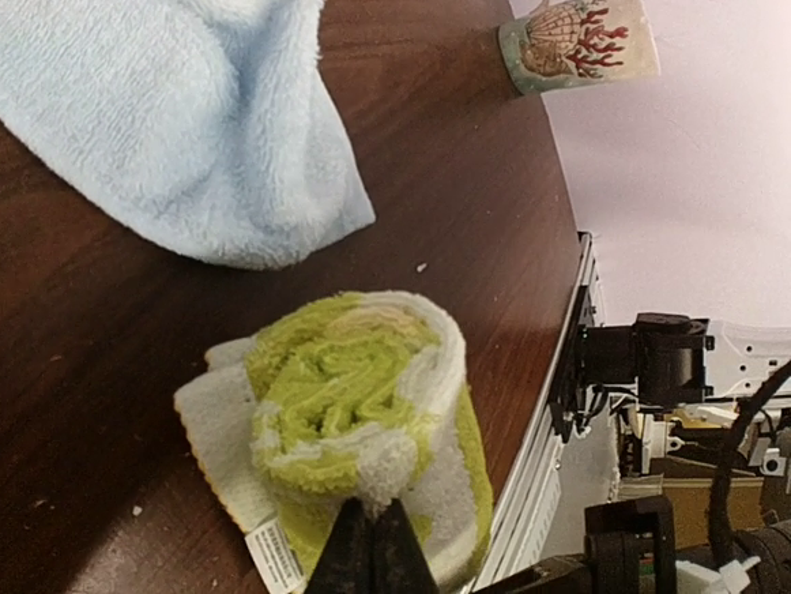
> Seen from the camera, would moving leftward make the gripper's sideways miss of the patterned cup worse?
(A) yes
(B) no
A
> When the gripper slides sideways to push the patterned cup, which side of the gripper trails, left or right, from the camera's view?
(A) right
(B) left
B
